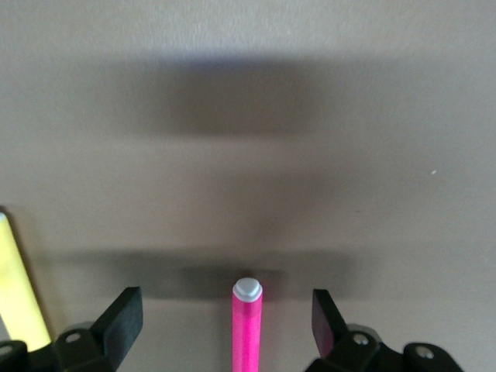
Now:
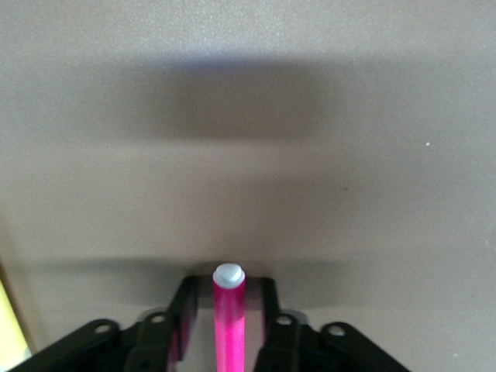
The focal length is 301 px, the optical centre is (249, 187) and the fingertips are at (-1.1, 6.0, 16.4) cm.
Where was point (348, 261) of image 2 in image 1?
[358, 254]
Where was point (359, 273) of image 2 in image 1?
[370, 266]
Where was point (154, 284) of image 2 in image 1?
[163, 274]
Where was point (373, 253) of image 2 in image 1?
[383, 247]
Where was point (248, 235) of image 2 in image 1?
[257, 231]
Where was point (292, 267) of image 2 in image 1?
[301, 260]
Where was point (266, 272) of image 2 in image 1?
[274, 264]
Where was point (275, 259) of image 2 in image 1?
[284, 252]
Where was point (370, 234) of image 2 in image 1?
[378, 229]
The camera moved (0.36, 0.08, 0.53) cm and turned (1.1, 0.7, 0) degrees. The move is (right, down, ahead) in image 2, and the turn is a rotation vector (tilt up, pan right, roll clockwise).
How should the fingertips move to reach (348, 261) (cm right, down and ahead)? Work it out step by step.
In image 1: (358, 254)
Lens distortion: small
Without the rotation = (358, 254) rotated by (-1.1, -0.7, 0) degrees = (354, 260)
Parallax in x = 354 - 348 = 6 px, too small to triangulate
Estimated depth ≈ 15.0 cm
Right of the camera = (x - centre x) × depth / focal length = (348 - 249) × 15.0 / 301 = 4.9 cm
Down from the camera = (y - centre y) × depth / focal length = (261 - 187) × 15.0 / 301 = 3.7 cm
Offset = (right, down, depth) - fingertips = (4.9, 3.7, 15.0) - (-1.1, 6.0, 16.4) = (6.0, -2.3, -1.4) cm
Would closing now pinch that exact spot? no
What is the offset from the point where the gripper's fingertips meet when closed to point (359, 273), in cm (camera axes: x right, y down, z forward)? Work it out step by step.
In image 1: (370, 266)
Lens distortion: small
Without the rotation = (370, 266) rotated by (-1.1, -0.7, 0) degrees = (366, 272)
Parallax in x = 366 - 359 = 7 px, too small to triangulate
Estimated depth ≈ 15.3 cm
Right of the camera = (x - centre x) × depth / focal length = (359 - 249) × 15.3 / 301 = 5.6 cm
Down from the camera = (y - centre y) × depth / focal length = (273 - 187) × 15.3 / 301 = 4.4 cm
Offset = (right, down, depth) - fingertips = (5.6, 4.4, 15.3) - (-1.1, 6.0, 16.4) = (6.7, -1.6, -1.1) cm
Would closing now pinch that exact spot? no
